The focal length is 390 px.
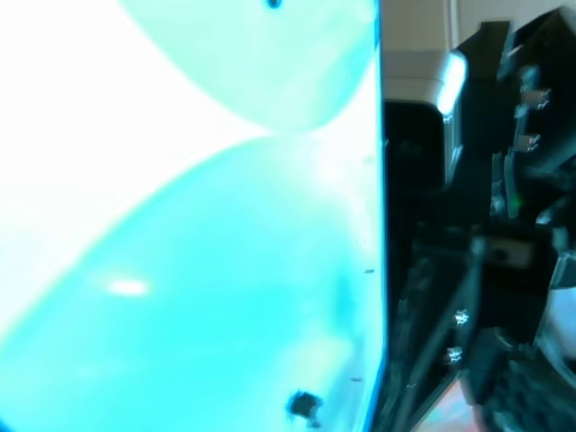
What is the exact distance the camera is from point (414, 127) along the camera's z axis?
0.377 ft

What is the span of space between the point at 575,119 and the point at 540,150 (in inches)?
0.72

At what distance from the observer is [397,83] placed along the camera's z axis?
0.111 metres

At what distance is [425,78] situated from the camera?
109mm

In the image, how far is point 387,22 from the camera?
85.7 cm

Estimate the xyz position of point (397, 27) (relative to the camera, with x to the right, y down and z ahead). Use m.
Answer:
(0.246, -0.423, 0.857)

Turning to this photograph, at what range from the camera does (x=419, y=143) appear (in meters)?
0.120

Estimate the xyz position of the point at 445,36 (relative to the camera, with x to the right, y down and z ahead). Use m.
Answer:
(0.351, -0.399, 0.846)

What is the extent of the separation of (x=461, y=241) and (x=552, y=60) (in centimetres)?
8.9

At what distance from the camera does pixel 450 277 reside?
0.130 metres

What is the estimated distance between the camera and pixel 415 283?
0.430ft

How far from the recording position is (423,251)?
0.139m

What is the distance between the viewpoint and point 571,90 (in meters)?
0.156

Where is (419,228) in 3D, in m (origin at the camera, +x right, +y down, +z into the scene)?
(0.050, 0.005, 0.145)

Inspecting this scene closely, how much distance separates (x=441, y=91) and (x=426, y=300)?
6.6 cm
